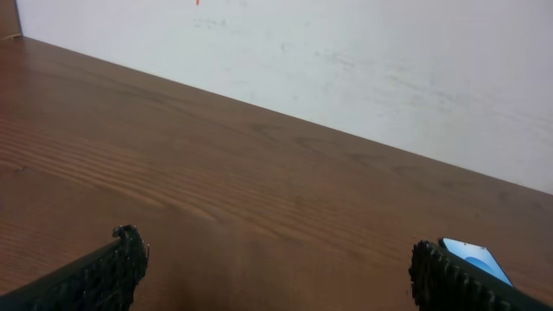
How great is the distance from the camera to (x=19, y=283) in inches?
8.31

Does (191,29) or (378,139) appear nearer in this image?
(191,29)

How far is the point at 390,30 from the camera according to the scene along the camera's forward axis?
51.4 centimetres

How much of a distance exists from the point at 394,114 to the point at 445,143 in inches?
5.54

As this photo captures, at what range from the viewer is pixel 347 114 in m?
0.601

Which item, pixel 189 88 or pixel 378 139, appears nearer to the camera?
pixel 189 88

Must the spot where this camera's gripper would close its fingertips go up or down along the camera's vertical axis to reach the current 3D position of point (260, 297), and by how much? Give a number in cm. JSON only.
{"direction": "down", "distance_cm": 9.6}

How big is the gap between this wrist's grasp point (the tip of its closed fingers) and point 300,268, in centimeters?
21.8

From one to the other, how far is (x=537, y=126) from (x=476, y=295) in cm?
72.5

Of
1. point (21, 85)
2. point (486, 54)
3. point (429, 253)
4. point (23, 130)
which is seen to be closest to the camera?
point (429, 253)

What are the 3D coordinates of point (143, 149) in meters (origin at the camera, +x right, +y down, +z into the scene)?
(-0.185, -0.009, 0.382)

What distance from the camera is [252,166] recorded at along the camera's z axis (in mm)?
421

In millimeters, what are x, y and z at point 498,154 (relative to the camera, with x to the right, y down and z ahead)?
(491, -4, 621)

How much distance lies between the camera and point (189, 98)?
54.7cm

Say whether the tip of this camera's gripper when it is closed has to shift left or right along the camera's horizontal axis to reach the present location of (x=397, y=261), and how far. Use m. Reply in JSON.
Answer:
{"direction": "right", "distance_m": 0.147}

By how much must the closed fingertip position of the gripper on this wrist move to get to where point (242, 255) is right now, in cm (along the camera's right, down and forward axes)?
(-3.6, 6.8, 19.3)

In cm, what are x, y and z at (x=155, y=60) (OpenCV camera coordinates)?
(-25.1, -19.7, 57.2)

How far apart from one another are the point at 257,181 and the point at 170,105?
23.3 centimetres

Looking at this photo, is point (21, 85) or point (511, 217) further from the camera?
point (511, 217)

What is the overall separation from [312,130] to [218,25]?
0.274m

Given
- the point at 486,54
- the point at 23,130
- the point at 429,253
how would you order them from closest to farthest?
1. the point at 429,253
2. the point at 23,130
3. the point at 486,54

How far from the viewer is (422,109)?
58.3 cm

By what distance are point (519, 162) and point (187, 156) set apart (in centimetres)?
71.4

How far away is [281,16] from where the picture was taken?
0.516 m

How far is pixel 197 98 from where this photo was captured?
0.559m

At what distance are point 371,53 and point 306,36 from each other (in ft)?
0.426

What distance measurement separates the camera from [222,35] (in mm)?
540
